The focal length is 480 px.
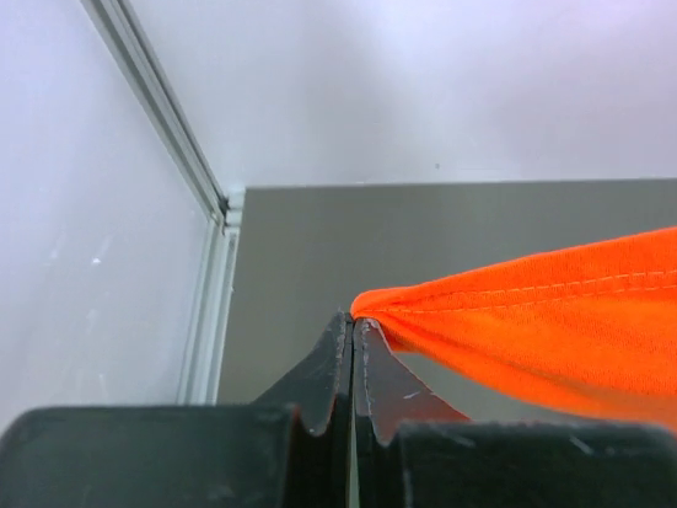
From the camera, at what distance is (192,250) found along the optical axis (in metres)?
0.701

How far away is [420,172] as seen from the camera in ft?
2.300

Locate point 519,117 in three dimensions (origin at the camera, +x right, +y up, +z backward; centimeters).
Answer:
(22.7, 17.1, -59.9)

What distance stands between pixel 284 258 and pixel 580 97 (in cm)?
43.0

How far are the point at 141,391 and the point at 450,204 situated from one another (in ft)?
1.565

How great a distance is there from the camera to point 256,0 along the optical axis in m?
0.478

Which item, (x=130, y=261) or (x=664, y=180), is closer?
(x=130, y=261)

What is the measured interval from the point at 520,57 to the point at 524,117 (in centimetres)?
9.4

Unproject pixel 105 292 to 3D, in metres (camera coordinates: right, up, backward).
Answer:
(-0.237, -0.039, -0.489)

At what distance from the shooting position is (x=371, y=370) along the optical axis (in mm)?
96

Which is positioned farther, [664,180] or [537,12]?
[664,180]

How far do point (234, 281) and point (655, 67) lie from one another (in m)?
0.575

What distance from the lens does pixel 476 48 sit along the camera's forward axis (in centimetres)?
51.5

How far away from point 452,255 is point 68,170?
0.466 m

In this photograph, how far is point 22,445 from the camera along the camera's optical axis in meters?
0.033

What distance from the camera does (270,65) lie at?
0.545 meters

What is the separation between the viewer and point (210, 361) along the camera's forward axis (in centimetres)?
63.2

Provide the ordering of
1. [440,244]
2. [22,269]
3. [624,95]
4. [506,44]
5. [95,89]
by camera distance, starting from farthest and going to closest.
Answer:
[440,244] > [624,95] > [506,44] > [95,89] > [22,269]

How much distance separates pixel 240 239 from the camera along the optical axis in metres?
0.703

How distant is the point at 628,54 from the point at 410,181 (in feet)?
1.022

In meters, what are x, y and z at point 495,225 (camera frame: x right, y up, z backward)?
(0.223, 0.040, -0.676)

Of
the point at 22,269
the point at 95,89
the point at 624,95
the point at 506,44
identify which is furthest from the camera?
the point at 624,95

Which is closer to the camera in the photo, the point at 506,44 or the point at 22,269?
the point at 22,269
